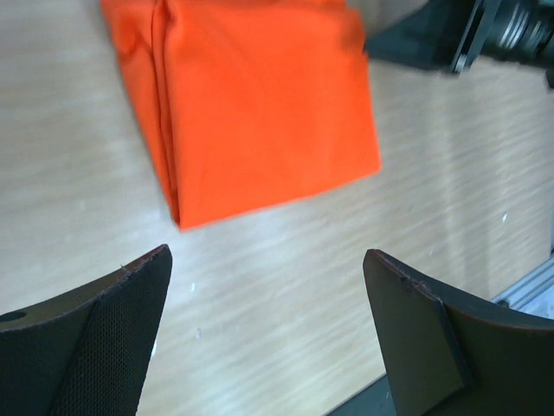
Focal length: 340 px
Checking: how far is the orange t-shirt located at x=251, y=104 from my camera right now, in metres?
It's roughly 0.310 metres from the lens.
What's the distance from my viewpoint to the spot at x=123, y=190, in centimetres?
Maybe 29.7 centimetres.
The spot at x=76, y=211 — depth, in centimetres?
28.3 centimetres or so.
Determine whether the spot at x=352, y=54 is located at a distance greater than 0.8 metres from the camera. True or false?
False.
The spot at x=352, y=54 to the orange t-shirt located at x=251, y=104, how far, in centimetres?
roughly 12.9 centimetres
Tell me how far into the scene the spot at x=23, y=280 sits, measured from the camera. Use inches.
It's roughly 10.8 inches from the lens.
